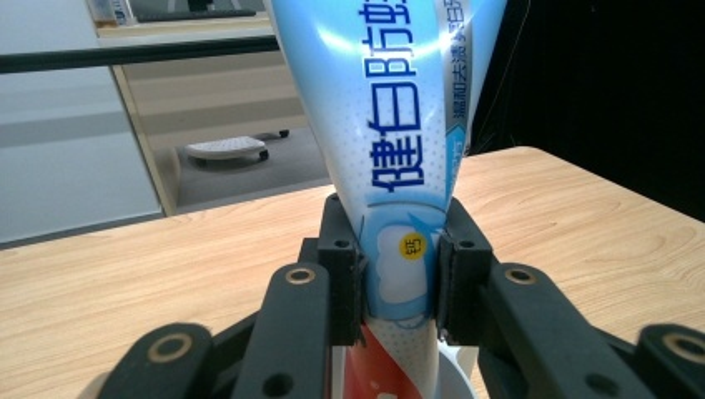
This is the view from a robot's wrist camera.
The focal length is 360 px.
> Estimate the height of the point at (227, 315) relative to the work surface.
approx. 0.0 inches
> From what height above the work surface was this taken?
approx. 8.5 inches
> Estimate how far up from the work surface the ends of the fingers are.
approx. 6.1 inches
